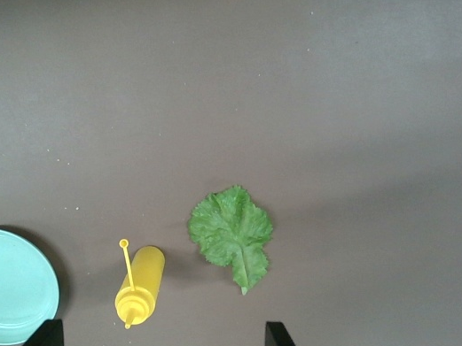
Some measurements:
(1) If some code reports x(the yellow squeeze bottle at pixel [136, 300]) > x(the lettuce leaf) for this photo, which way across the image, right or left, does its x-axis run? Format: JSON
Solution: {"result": "left"}
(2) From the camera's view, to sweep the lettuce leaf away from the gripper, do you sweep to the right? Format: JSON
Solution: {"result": "yes"}
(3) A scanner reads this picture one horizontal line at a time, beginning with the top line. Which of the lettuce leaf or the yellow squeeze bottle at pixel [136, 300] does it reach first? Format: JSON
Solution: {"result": "the lettuce leaf"}
